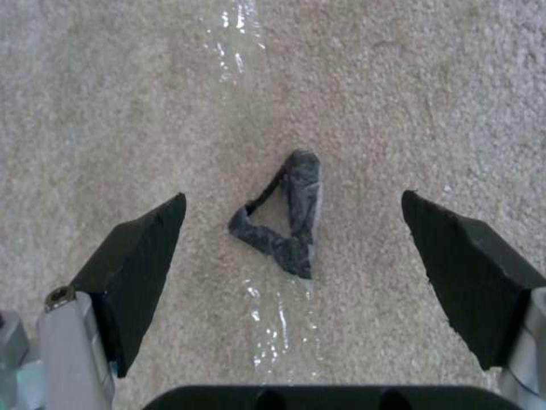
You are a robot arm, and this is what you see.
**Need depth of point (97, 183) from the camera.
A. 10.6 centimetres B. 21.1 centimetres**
B

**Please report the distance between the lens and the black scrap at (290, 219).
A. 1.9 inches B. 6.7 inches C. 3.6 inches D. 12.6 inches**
B

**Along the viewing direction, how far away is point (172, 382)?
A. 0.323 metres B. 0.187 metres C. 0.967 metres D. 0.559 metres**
B

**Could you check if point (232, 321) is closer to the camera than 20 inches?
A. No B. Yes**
B

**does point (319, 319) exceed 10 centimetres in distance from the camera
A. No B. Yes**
B

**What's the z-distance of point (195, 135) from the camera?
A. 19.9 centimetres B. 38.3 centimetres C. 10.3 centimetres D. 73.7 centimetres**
A

